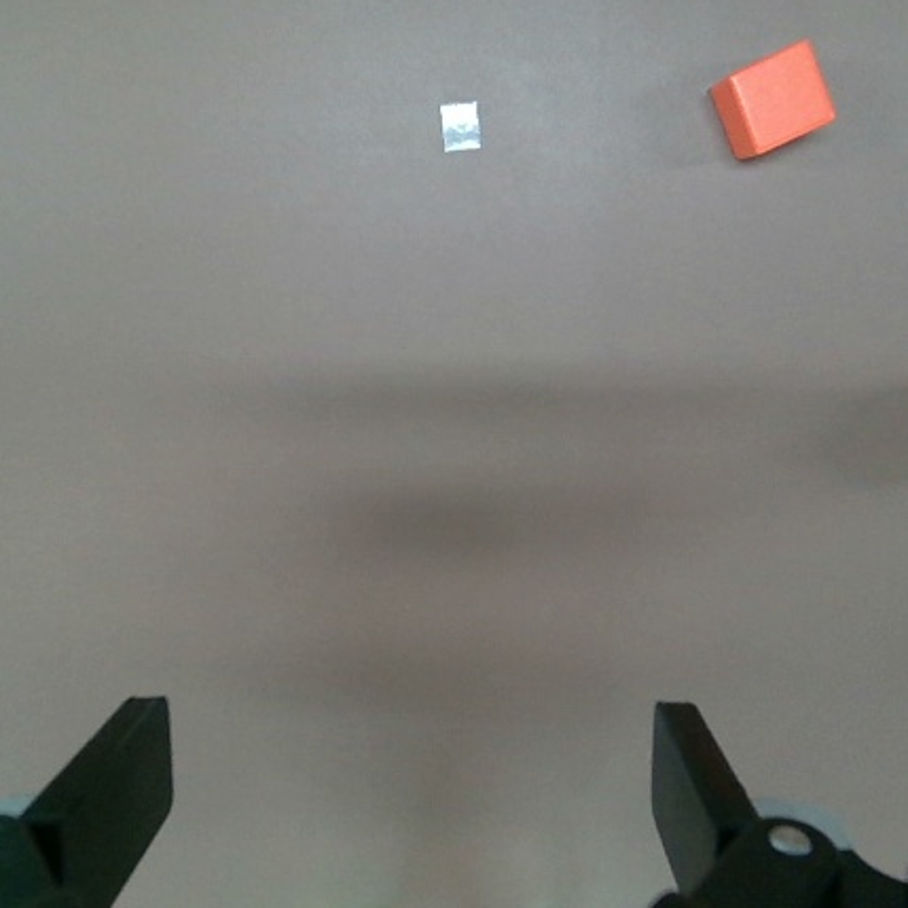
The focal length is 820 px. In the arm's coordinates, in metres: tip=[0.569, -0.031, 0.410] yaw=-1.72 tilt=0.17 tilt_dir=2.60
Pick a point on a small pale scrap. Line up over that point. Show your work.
Small pale scrap: at (462, 130)
Spot straight below the gripper: (490, 350)
Offset right in the picture ≈ -0.017 m
Offset up in the picture ≈ 0.146 m
Picture right, in the arm's axes = (cos(yaw), sin(yaw)) = (cos(-1.72), sin(-1.72)) = (-0.149, -0.989)
Picture up, in the arm's axes = (-sin(yaw), cos(yaw)) = (0.989, -0.149)
Move = offset right * picture right + offset up * picture up = -0.017 * (-0.149, -0.989) + 0.146 * (0.989, -0.149) = (0.147, -0.005) m
Goal = tip + move = (0.569, -0.031) + (0.147, -0.005) = (0.716, -0.036) m
Distance to move = sqrt(0.147^2 + (-0.005)^2) = 0.147 m
Lined up before the move (within 0.02 m)? 0.147 >= 0.02, so no
